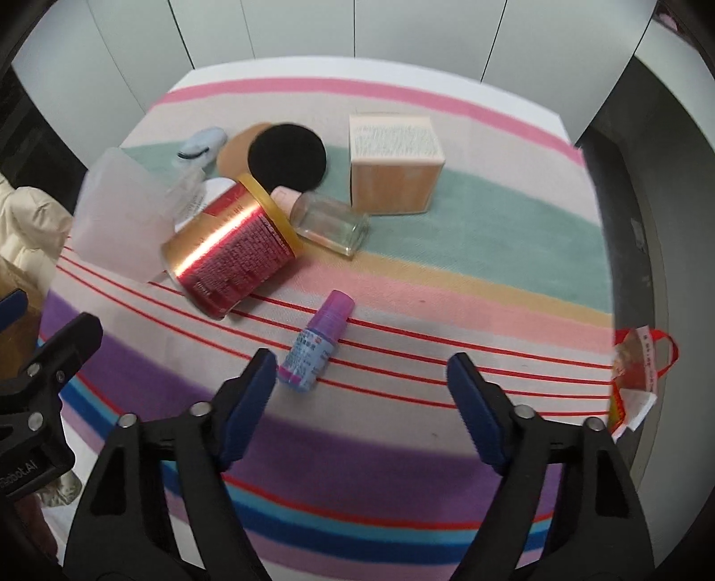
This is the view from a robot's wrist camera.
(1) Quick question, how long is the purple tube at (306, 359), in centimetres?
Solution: 5.7 cm.
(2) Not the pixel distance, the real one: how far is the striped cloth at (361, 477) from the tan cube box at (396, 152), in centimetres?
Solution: 17.9 cm.
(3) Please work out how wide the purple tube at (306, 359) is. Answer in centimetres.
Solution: 1.9 cm.
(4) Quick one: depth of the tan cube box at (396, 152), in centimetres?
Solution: 13.3 cm.
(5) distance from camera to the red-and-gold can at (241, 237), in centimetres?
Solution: 11.8 cm.
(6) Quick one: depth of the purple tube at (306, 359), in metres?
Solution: 0.131 m.
